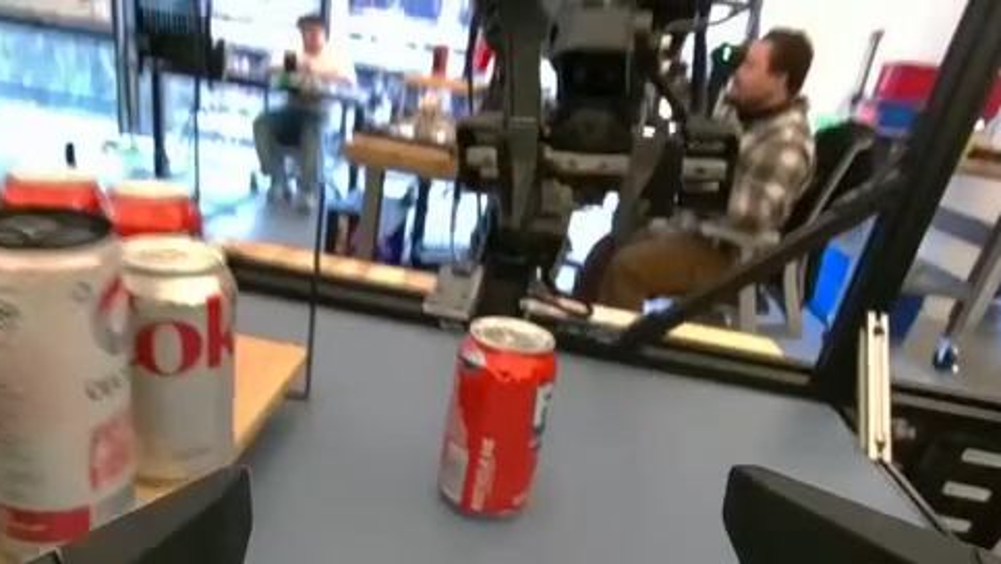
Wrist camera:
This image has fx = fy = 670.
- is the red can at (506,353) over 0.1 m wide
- No
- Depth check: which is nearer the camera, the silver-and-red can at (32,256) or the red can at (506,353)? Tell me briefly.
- Going with the silver-and-red can.
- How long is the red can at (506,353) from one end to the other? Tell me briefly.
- Around 0.136 m long.
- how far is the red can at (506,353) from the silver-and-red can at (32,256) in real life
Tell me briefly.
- Looks like 0.266 m.
